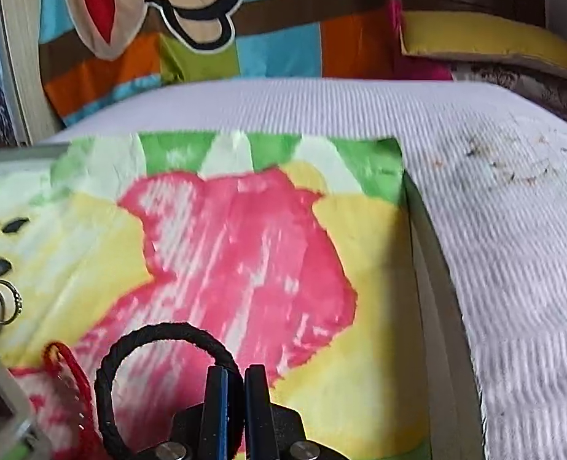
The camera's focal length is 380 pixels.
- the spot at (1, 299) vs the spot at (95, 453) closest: the spot at (95, 453)
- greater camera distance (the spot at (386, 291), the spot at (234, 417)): the spot at (386, 291)
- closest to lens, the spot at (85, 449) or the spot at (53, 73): the spot at (85, 449)
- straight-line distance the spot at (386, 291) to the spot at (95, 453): 15 cm
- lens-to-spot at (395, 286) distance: 18 cm
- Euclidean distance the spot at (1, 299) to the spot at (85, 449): 11 cm
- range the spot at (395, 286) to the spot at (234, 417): 11 cm
